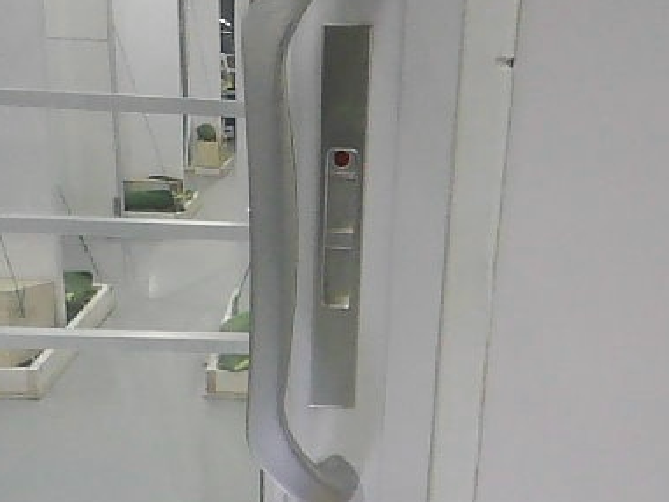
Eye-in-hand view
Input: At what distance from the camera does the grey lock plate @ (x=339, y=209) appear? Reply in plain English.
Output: The depth is 49.8 centimetres.
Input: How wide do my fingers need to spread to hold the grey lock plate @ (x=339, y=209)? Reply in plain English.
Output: Somewhere near 2.5 centimetres.
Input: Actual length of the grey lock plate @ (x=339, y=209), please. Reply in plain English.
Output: Around 21.7 centimetres long.
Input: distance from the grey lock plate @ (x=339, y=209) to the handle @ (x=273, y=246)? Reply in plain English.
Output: Around 7.3 centimetres.
